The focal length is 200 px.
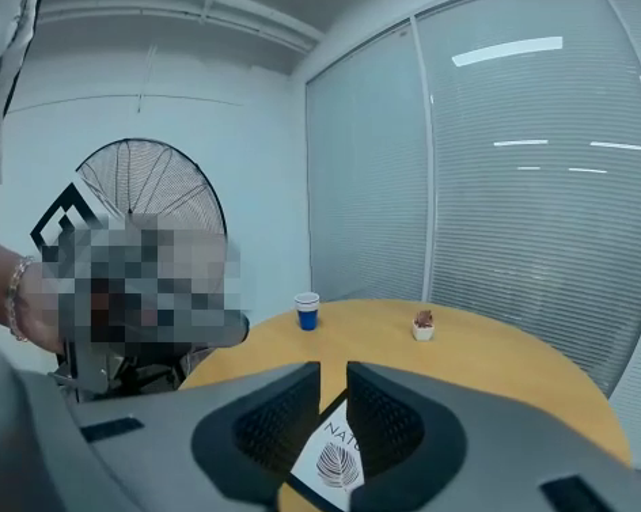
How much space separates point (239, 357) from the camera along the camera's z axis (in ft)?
1.609

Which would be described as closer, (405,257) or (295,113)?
(405,257)

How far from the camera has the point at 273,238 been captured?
6.093ft

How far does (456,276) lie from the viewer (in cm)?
92.9

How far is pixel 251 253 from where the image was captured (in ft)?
5.736

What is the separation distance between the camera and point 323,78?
142.6 cm

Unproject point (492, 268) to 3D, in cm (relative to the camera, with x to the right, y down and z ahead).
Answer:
(80.2, 5.6, 78.6)

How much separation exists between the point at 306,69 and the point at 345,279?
78.12 inches

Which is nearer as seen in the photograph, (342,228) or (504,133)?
(504,133)

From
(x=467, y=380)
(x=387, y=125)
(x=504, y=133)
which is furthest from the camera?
(x=387, y=125)

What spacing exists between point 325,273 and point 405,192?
0.962m

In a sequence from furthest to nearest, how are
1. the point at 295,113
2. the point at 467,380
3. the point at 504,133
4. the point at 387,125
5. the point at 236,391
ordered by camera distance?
the point at 295,113 > the point at 387,125 > the point at 504,133 > the point at 467,380 > the point at 236,391

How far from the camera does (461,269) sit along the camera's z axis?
90.9cm

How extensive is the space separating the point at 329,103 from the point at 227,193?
1.107 m

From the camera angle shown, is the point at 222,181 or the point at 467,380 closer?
the point at 467,380

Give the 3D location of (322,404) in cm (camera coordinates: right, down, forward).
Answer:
(0.2, 28.5, 34.4)

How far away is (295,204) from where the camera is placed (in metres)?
1.938

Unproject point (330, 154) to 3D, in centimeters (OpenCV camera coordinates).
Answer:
(7.6, -80.1, 151.6)

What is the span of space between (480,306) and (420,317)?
593 millimetres

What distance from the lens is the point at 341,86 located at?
1313mm

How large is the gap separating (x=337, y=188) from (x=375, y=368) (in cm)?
153.8

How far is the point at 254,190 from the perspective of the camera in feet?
5.628

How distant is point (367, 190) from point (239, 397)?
1.378 m
